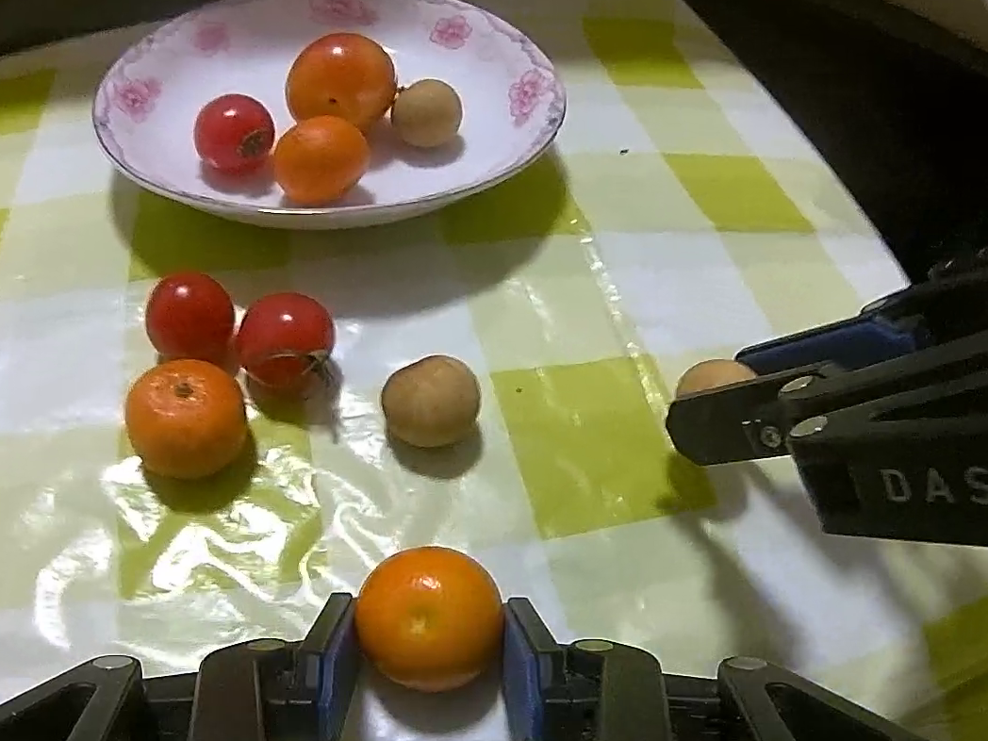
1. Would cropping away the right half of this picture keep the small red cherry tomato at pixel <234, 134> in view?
yes
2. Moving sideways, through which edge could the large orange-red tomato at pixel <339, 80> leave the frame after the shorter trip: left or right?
left
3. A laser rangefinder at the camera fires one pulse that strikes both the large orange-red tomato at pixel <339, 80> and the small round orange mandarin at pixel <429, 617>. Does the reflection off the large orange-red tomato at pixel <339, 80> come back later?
yes
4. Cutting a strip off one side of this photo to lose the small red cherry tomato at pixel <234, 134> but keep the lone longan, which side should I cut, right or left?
left
